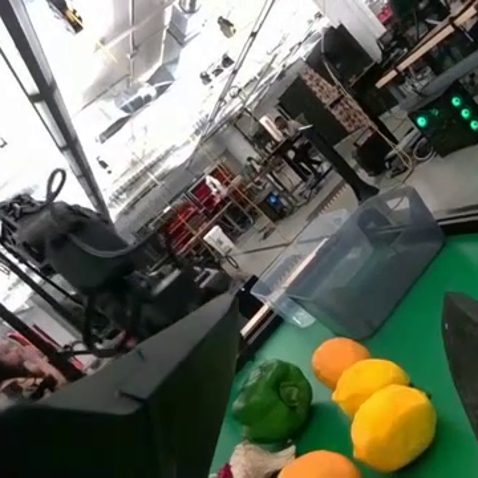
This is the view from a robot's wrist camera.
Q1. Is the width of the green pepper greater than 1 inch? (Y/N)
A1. Y

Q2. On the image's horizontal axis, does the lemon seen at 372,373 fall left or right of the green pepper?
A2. right

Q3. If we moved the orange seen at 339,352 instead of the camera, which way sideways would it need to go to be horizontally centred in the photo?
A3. left

